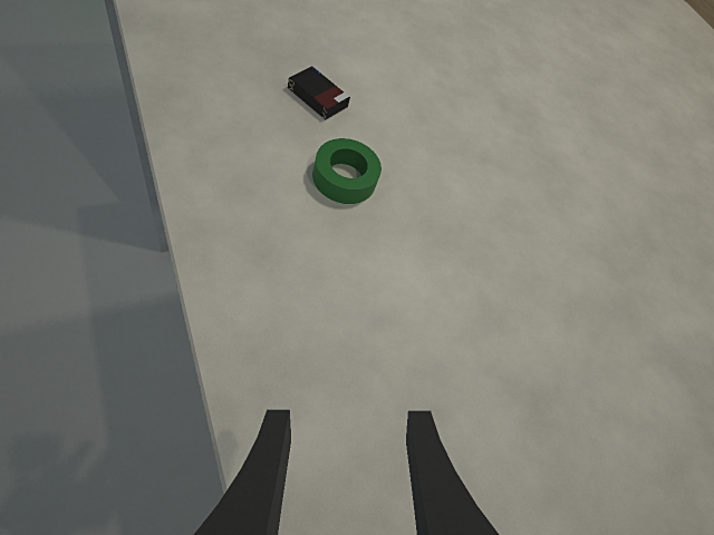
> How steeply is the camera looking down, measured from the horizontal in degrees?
57
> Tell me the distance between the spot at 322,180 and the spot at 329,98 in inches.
4
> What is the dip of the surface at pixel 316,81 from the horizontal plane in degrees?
0
